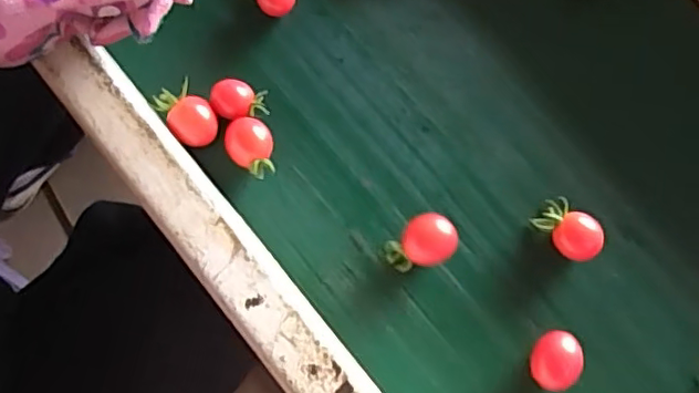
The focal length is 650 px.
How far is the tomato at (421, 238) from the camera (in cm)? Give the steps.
Edge pixels: (385, 244), (458, 244)
Actual span ≈ 4.2 cm
Span in the image = 458 - 385 = 73 px
Depth = focal length × actual span / span in the image = 650 × 4.2 / 73 = 37.4 cm
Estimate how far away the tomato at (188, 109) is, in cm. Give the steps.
Edge pixels: (163, 88), (206, 146)
Actual span ≈ 4.3 cm
Span in the image = √((206 - 163)² + (146 - 88)²) = 72 px
Depth = focal length × actual span / span in the image = 650 × 4.3 / 72 = 38.8 cm
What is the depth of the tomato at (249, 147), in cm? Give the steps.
Edge pixels: (253, 117), (253, 176)
Actual span ≈ 3.5 cm
Span in the image = 176 - 117 = 59 px
Depth = focal length × actual span / span in the image = 650 × 3.5 / 59 = 38.6 cm
